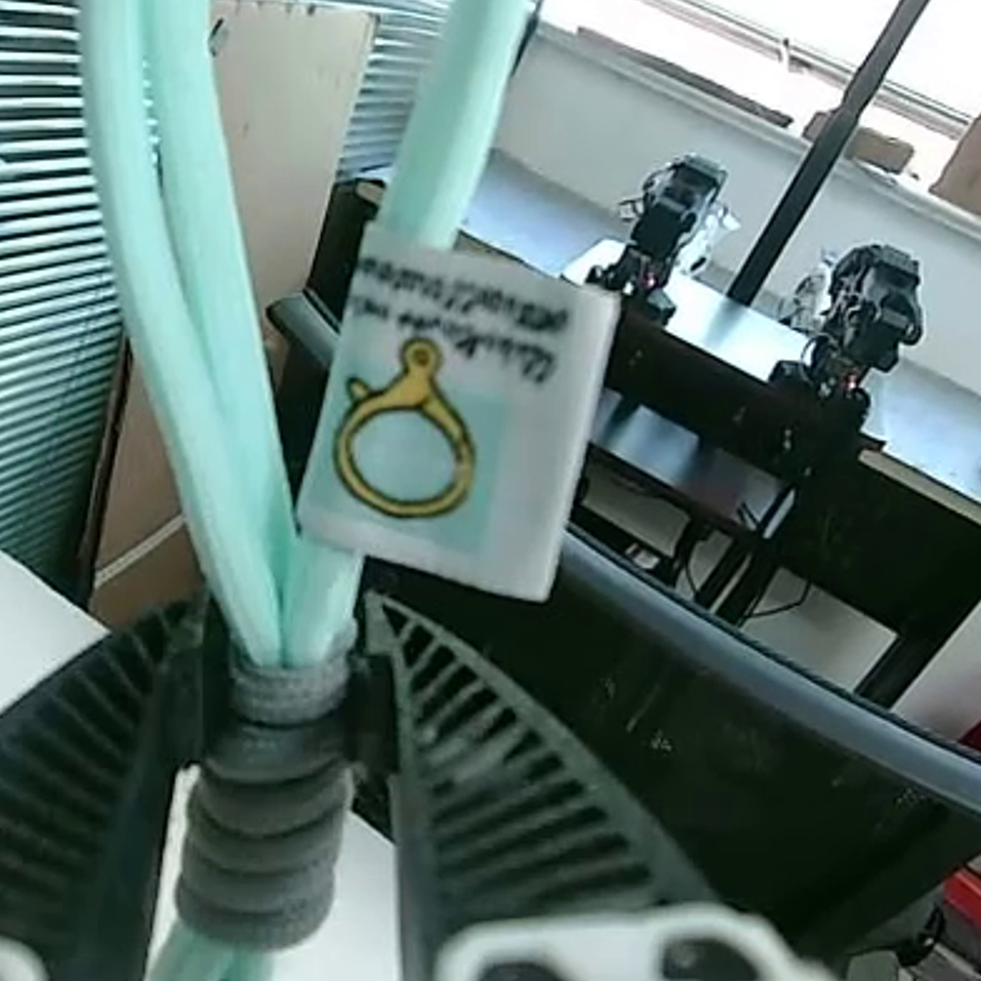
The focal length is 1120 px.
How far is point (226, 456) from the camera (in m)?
0.118
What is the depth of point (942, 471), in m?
1.509
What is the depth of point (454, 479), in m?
0.111
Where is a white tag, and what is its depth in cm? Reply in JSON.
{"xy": [466, 374], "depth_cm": 10.8}
